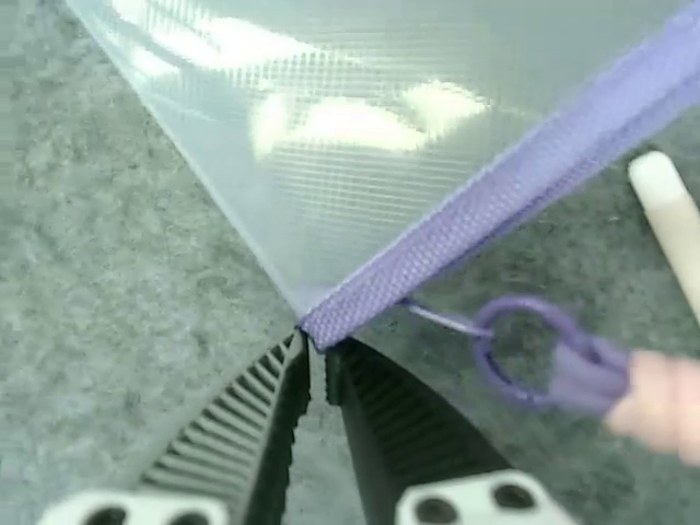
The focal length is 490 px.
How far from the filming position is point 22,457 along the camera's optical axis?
155 millimetres

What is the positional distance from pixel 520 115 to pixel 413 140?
0.033 metres

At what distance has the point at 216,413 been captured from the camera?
3.61 inches

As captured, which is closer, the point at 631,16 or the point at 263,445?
the point at 263,445

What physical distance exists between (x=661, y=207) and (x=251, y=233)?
12.0 cm

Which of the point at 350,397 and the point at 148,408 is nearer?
the point at 350,397

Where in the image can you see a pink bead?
[667, 398]

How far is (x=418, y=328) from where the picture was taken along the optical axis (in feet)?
0.499

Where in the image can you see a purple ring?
(524, 348)

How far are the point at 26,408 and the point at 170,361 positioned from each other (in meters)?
0.048

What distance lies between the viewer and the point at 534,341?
15.2cm

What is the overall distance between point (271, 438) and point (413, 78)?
0.371ft

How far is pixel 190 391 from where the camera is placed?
0.153 m

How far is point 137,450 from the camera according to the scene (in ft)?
0.506

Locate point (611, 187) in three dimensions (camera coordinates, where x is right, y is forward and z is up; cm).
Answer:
(8.0, 15.1, 2.3)

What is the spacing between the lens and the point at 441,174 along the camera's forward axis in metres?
0.151

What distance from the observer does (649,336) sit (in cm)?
15.1

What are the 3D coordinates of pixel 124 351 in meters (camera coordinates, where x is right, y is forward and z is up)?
(-0.069, 0.153, -0.027)

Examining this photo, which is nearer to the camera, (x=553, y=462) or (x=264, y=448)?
(x=264, y=448)
